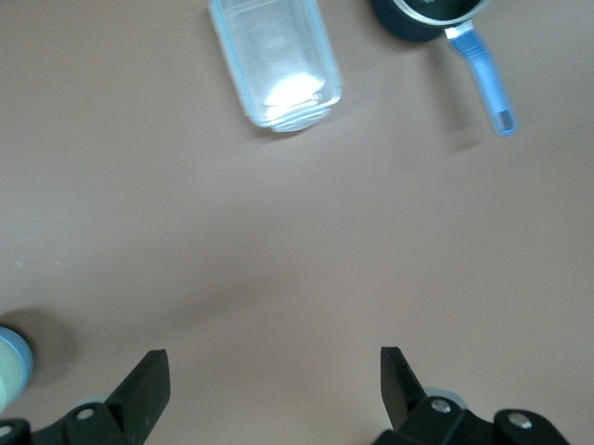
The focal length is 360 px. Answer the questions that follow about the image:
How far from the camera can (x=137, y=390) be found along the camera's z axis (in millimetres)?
120

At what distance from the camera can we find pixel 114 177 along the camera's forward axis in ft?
1.835

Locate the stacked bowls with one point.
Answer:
(10, 366)

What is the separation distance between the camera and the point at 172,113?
0.553 m

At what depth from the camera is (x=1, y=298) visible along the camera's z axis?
0.571m

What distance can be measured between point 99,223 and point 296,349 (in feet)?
1.277

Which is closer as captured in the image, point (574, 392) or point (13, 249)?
point (13, 249)

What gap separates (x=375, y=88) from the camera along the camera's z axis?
0.579 meters

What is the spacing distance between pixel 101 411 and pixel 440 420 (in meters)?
0.098

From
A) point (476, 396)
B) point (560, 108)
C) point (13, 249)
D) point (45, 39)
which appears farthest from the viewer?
point (476, 396)

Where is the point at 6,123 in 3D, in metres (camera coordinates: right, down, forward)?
(-0.437, -0.150, 0.532)

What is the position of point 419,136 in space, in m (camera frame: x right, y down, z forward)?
(0.200, -0.146, 0.597)

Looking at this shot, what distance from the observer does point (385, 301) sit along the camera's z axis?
63.5 cm

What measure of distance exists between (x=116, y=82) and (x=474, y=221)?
0.628 m

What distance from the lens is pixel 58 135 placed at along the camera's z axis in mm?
542

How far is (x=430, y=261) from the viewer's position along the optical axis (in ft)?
2.076

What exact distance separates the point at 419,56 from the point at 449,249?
1.085 ft

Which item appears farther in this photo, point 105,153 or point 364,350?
point 364,350
